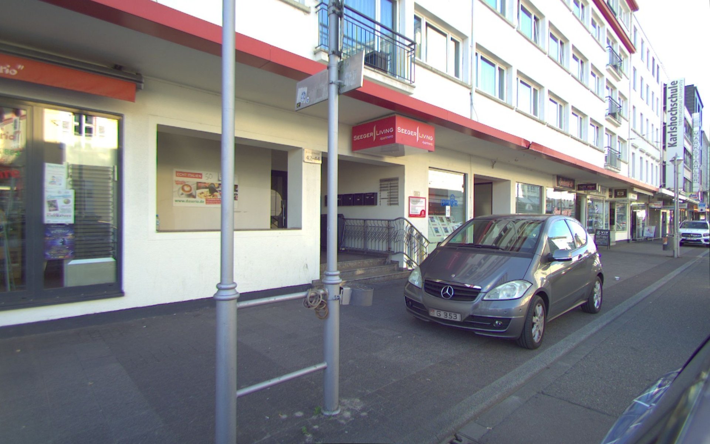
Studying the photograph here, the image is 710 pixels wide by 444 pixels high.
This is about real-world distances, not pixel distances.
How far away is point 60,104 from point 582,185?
19750mm

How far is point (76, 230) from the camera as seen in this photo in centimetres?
480

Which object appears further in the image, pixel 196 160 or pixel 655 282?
pixel 655 282

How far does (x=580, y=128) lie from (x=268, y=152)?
1638cm

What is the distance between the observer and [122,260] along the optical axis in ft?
16.4

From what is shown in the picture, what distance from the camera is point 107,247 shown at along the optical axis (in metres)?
5.02

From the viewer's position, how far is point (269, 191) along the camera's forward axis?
8.75m

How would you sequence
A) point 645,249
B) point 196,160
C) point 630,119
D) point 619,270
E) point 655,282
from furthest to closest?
point 630,119 → point 645,249 → point 619,270 → point 655,282 → point 196,160

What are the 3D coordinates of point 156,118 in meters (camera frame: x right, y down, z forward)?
(-2.79, -1.38, 5.28)

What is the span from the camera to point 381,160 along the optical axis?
8727mm

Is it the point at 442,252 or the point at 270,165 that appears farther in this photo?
the point at 270,165

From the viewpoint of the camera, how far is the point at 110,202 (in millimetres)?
5068

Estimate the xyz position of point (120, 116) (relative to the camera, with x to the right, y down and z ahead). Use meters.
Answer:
(-3.13, -1.32, 5.00)

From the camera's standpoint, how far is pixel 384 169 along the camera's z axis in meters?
9.57

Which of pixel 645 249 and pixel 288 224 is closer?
pixel 288 224

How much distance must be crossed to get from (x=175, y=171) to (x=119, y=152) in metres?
2.38

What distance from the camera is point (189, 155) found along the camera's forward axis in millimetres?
7537

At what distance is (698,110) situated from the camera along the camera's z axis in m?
51.9

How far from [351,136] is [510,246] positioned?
4.17 m

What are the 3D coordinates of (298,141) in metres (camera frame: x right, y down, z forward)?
(-0.97, -1.37, 6.91)

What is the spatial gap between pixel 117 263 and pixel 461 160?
890cm

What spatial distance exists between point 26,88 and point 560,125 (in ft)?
59.6

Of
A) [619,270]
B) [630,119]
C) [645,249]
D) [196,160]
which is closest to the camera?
[196,160]
